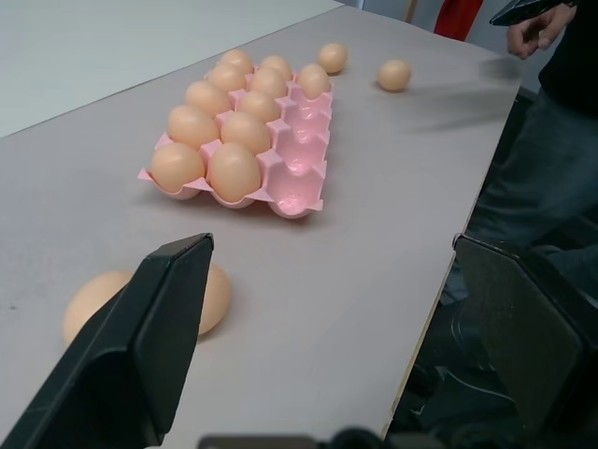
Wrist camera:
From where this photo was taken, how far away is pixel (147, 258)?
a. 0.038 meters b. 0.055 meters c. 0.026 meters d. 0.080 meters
d
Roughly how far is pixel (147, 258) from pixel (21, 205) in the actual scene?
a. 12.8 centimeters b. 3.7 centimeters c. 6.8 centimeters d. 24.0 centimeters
d
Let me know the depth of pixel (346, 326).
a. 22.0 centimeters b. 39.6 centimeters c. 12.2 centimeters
a
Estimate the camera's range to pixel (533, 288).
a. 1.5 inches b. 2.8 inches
b
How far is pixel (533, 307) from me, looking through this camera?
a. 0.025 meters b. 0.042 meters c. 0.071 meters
c
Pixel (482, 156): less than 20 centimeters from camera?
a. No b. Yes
a
